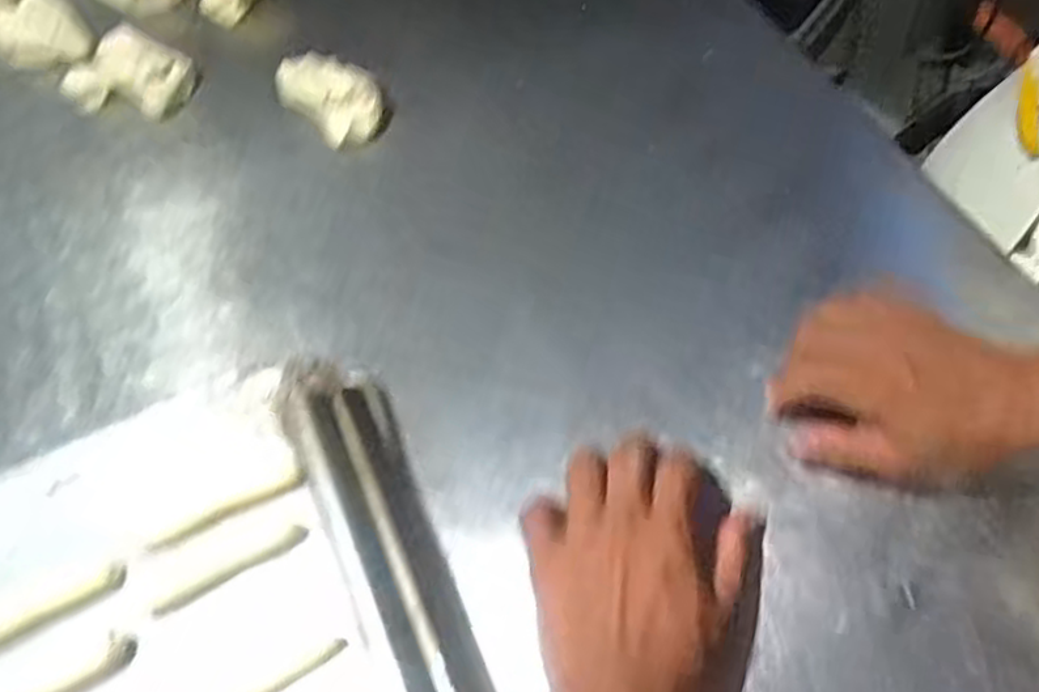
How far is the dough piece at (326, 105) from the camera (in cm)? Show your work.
Opposite edges: (278, 98), (385, 98)
True size ≈ 8.0 cm
Apparent size = 385 - 278 = 107 px
Focal length ≈ 910 px
Distance from the camera = focal length · true size / apparent size = 910 · 8.0 / 107 = 68.0 cm
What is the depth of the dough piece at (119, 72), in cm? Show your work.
Opposite edges: (60, 80), (196, 80)
True size ≈ 10.3 cm
Apparent size = 196 - 60 = 136 px
Distance from the camera = focal length · true size / apparent size = 910 · 10.3 / 136 = 68.9 cm
